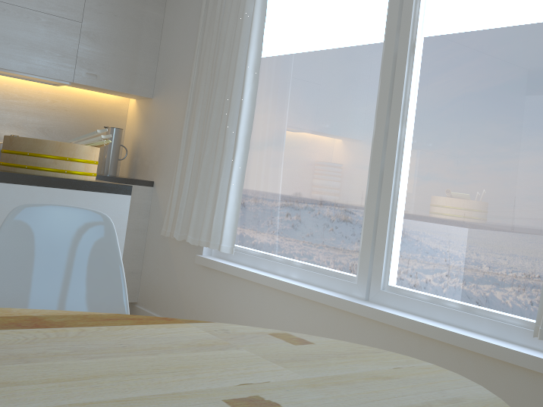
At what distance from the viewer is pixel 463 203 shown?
110 inches

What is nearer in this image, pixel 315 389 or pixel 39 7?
pixel 315 389

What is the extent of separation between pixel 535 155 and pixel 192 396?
6.63ft

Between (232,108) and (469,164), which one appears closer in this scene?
(469,164)

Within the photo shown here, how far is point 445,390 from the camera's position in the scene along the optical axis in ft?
3.57

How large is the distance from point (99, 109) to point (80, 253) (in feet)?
11.5

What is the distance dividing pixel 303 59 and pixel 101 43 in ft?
5.53

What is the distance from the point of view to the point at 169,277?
4.49 metres

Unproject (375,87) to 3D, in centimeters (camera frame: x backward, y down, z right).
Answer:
(-326, -57, 51)

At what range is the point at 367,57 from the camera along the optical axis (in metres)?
3.32

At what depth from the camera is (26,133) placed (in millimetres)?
4801

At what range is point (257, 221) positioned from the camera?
12.9ft

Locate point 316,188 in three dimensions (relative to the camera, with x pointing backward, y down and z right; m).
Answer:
(-3.54, -0.08, 0.24)

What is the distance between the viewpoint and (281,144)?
12.5ft

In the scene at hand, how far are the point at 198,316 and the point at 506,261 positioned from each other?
2114mm

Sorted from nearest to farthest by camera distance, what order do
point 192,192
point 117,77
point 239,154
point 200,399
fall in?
point 200,399 < point 239,154 < point 192,192 < point 117,77

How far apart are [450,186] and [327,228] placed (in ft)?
2.59

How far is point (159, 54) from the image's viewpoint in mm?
4913

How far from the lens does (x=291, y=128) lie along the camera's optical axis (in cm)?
375

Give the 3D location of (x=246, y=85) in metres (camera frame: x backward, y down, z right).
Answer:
(-3.86, -0.69, -0.15)

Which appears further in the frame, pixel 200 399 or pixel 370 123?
pixel 370 123

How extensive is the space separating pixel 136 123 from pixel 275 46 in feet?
5.26

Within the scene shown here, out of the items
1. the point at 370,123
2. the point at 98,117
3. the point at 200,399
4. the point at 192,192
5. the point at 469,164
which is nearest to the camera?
the point at 200,399
